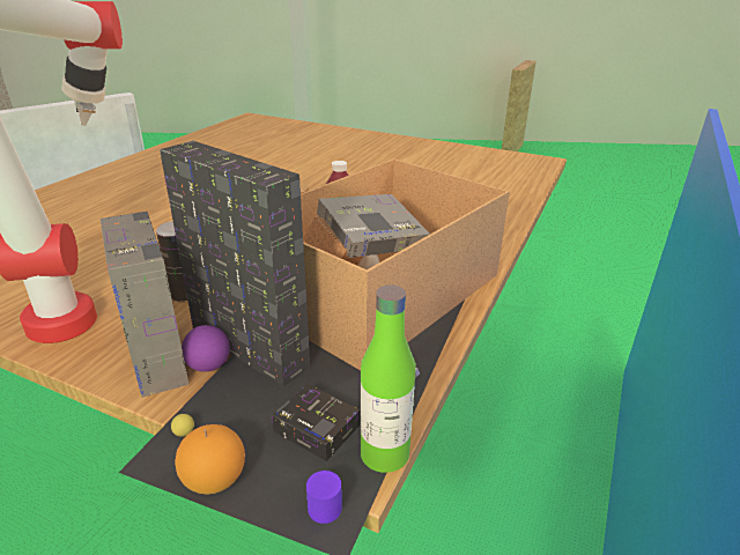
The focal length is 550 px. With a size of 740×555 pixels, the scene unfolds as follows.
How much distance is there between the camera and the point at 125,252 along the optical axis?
2.233ft

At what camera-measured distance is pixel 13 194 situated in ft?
2.351

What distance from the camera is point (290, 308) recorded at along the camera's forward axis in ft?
2.372

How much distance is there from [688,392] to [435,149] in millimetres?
1075

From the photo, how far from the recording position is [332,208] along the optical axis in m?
0.887

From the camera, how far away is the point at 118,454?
156.7 cm

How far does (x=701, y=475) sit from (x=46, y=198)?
143.9 centimetres

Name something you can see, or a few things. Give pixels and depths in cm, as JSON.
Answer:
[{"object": "ball", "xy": [205, 348], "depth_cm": 75.6}, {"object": "box", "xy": [242, 253], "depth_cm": 70.1}, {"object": "bottle", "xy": [387, 386], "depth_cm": 57.7}]

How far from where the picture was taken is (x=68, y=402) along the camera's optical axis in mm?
1744

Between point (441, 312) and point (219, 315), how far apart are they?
0.358 meters

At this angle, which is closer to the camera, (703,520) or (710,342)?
(703,520)

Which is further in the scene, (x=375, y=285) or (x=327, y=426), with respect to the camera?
(x=375, y=285)

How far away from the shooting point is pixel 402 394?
589mm

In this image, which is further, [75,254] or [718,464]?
[75,254]

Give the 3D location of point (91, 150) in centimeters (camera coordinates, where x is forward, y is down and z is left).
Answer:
(173.1, -40.0, 87.8)

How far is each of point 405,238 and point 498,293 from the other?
25.6 centimetres

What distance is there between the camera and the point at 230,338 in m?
0.809

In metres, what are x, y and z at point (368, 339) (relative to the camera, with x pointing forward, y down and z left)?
(0.768, 0.087, 0.002)
